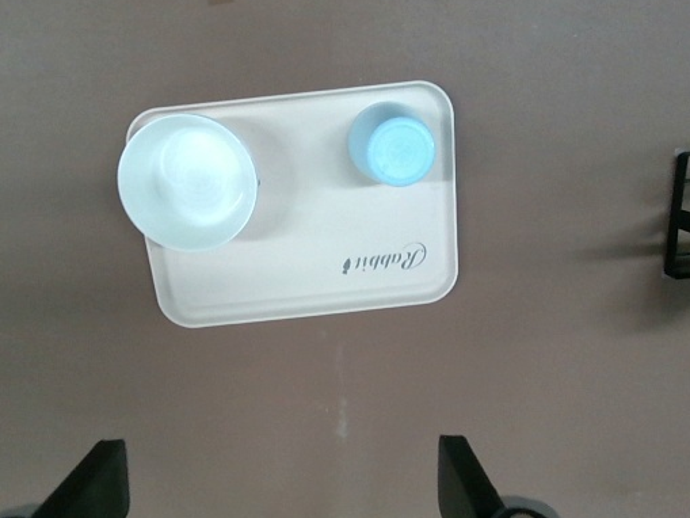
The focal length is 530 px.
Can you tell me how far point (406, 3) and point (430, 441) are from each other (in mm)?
462

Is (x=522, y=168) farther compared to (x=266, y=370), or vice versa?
(x=266, y=370)

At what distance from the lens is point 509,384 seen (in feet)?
1.951

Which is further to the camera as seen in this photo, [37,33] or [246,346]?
[246,346]

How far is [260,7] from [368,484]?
52.6 centimetres

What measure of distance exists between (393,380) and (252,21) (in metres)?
0.391

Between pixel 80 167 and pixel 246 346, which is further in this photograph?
pixel 246 346

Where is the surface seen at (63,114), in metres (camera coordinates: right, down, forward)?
(-0.263, -0.135, 0.473)

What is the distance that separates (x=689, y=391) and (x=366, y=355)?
0.372 metres

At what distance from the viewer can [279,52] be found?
47.2 centimetres

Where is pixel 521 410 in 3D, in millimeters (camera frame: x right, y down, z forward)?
(199, 171, 606)

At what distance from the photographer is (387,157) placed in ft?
1.384

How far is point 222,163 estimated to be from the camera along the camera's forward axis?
0.478 m

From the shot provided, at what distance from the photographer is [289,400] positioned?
1.906 ft

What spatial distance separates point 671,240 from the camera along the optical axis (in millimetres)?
553

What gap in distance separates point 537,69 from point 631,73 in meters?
0.090

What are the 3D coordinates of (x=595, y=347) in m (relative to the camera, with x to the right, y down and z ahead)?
(0.274, 0.097, 0.589)

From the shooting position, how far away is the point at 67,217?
0.502 m

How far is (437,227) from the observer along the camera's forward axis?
53.2 cm

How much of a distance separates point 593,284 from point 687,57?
9.15 inches

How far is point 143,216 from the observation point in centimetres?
46.0
